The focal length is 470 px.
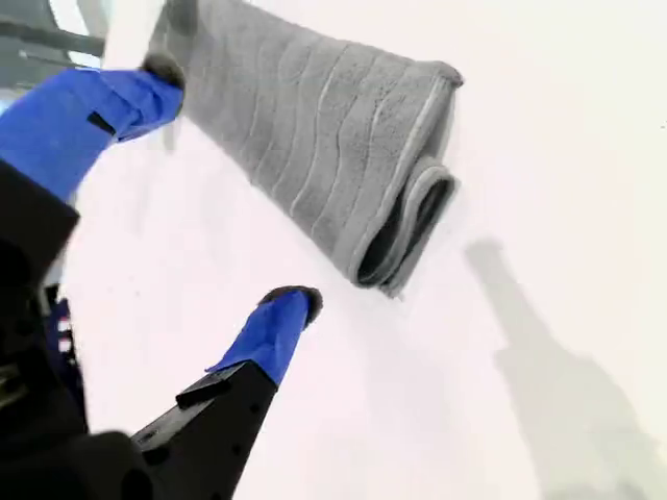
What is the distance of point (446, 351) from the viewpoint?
0.18 meters

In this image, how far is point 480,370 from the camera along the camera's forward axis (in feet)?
0.55

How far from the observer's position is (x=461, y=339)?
0.566ft

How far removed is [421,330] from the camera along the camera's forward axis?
7.31 inches

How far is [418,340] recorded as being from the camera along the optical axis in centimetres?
18.7

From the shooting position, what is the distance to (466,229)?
172 millimetres
